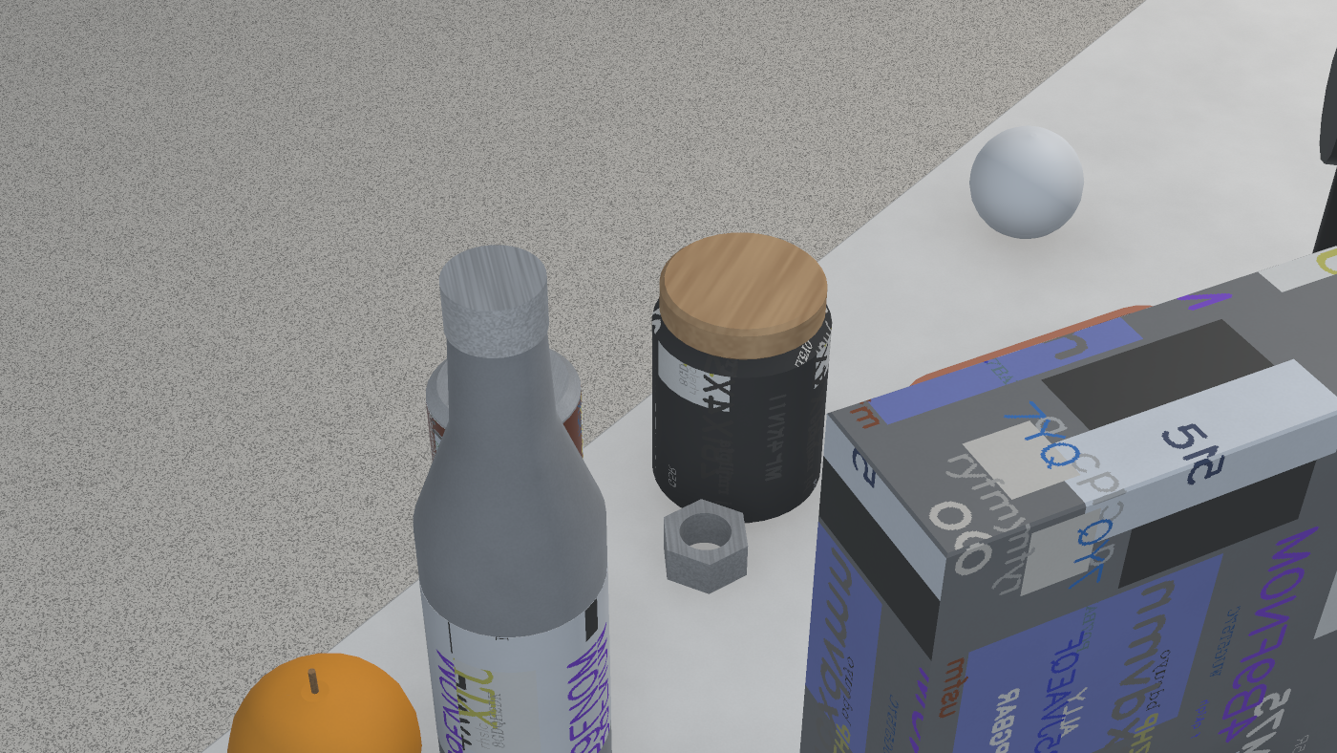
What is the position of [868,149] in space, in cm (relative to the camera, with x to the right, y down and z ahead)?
(22.2, -25.1, 207.4)

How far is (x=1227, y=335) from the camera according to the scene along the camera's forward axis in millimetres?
519

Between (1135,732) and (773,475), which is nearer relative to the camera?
(1135,732)

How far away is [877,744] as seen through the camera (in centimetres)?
52.7

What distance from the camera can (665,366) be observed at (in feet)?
2.407

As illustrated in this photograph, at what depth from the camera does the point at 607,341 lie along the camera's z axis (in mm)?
1817

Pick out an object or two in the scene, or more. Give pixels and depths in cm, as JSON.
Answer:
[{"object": "nut", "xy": [705, 529], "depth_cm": 76.1}, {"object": "ball", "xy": [1027, 182], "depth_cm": 88.8}]

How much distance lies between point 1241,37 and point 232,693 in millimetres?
904

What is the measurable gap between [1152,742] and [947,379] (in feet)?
0.461

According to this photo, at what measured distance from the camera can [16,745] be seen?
144.1 centimetres

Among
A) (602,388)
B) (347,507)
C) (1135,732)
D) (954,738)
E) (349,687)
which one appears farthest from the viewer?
(602,388)

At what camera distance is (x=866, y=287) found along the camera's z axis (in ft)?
2.939

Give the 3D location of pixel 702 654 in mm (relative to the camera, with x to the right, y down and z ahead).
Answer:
(13, 107, 720)

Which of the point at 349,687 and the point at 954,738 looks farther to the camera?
the point at 349,687

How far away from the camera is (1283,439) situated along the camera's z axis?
0.490 meters

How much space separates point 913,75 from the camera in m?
2.192

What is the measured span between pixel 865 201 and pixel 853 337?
3.777ft

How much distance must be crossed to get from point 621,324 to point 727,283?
1112 mm
